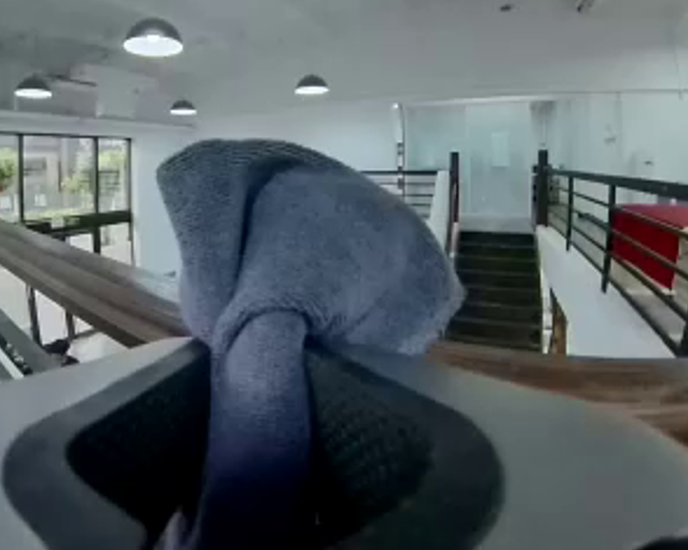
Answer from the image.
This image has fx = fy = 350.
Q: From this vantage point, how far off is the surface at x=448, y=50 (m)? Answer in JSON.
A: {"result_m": 5.13}
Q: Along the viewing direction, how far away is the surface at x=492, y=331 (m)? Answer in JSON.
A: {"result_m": 4.83}
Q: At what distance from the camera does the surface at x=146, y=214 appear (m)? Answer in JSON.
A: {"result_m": 7.41}
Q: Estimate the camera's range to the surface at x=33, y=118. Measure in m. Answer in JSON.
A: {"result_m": 4.08}
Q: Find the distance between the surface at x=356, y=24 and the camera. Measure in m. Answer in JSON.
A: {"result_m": 5.20}
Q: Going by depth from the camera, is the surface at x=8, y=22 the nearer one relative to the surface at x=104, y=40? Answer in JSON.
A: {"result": true}
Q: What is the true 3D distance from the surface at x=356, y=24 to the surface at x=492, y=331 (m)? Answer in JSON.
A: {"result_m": 5.27}
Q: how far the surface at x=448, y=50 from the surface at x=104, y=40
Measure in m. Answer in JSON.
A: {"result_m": 5.79}
